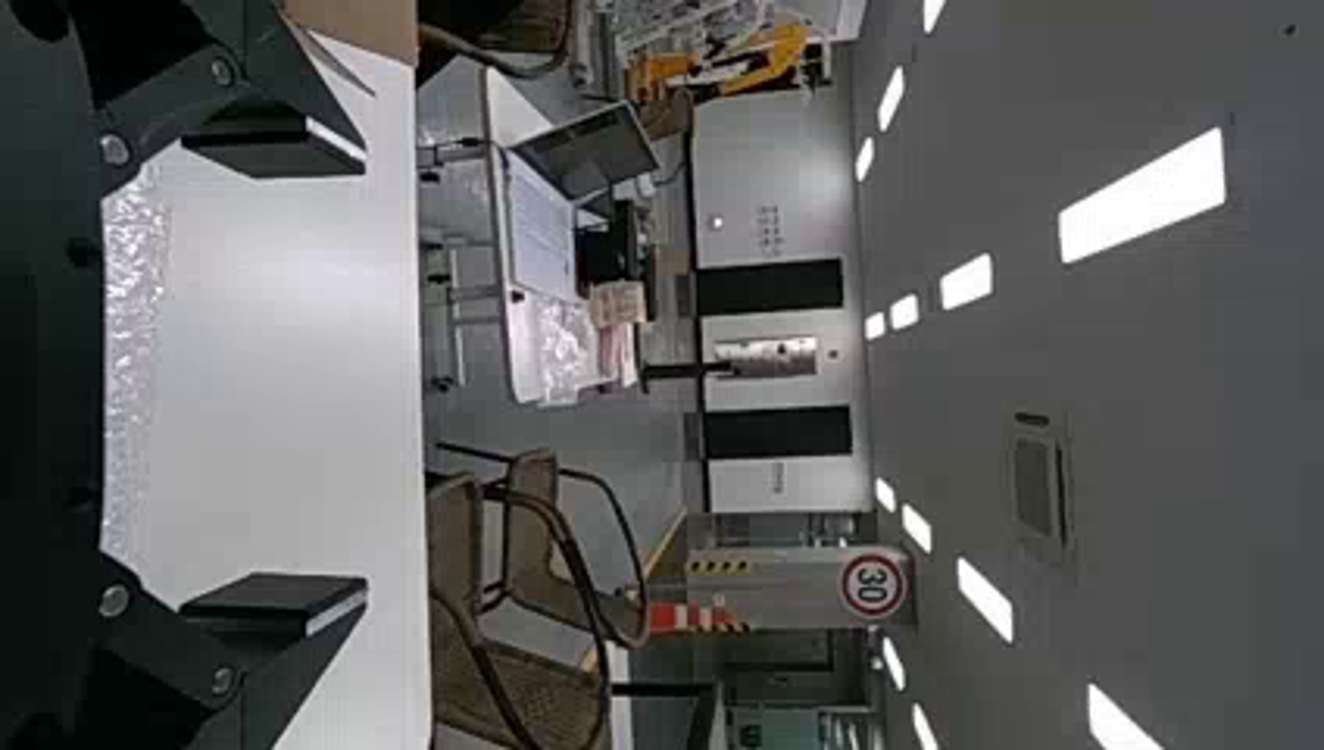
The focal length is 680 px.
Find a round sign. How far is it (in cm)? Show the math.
Position in the image: (869, 573)
Edge pixels: (841, 585), (907, 585)
Span in the image = 907 - 841 = 66 px
True span ≈ 45.2 cm
Depth = focal length * true span / span in the image = 680 * 45.2 / 66 = 465.7 cm
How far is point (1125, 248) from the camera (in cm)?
289.8
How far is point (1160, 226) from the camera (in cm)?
264.3
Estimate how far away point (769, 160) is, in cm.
727.7
